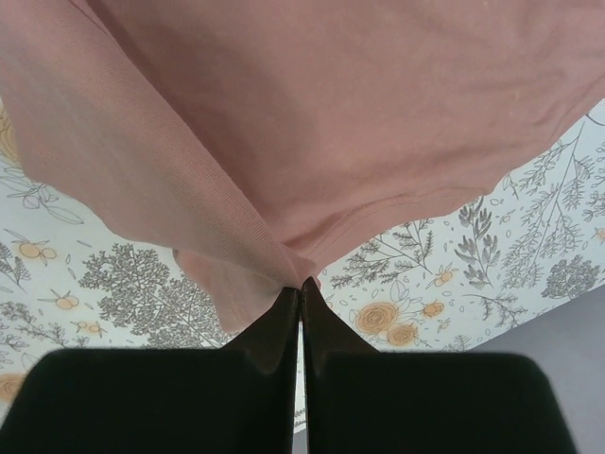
What's the distance from my viewpoint to the spot at pixel <558, 396>? 34.9 centimeters
What's the distance from my viewpoint to the spot at pixel <307, 162>? 23.9 centimeters
What's the distance from my viewpoint to the spot at pixel <251, 183>? 23.9 centimeters
What's the distance from my viewpoint to the spot at pixel <546, 114>? 25.0 centimeters
What's the distance from my viewpoint to the spot at pixel <544, 150>? 25.9 centimeters
